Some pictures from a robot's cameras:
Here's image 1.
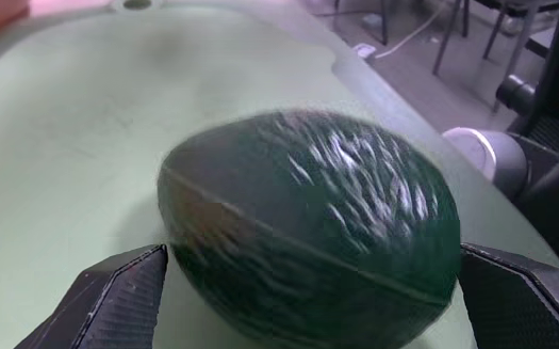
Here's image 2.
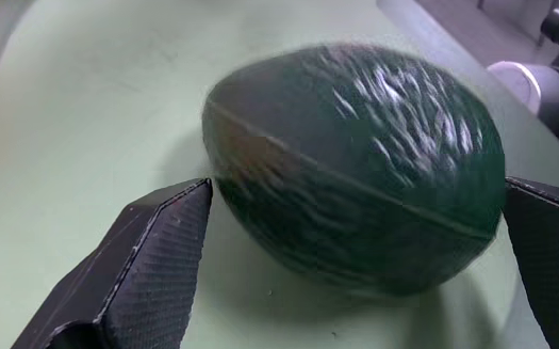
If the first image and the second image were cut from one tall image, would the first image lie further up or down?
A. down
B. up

B

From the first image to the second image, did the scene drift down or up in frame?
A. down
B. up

B

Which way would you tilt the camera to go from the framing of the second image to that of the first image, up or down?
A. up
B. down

A

